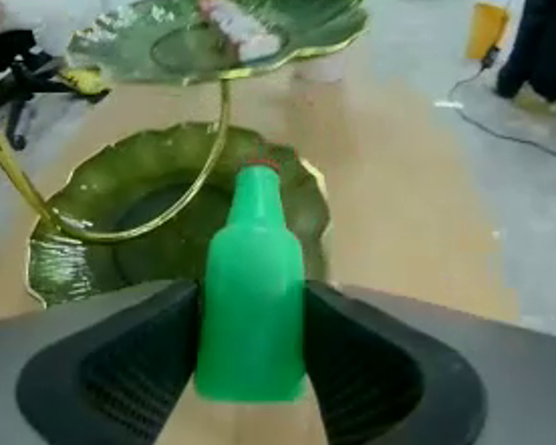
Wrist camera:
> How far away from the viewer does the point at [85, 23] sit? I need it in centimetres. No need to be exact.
89 cm
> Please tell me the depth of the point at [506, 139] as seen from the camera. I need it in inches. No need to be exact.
41 in
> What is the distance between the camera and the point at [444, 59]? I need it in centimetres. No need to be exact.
143 cm
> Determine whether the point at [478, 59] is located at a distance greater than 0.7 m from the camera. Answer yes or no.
Yes
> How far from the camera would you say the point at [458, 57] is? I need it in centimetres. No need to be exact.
144 cm
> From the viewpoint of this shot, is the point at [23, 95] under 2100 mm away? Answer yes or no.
Yes
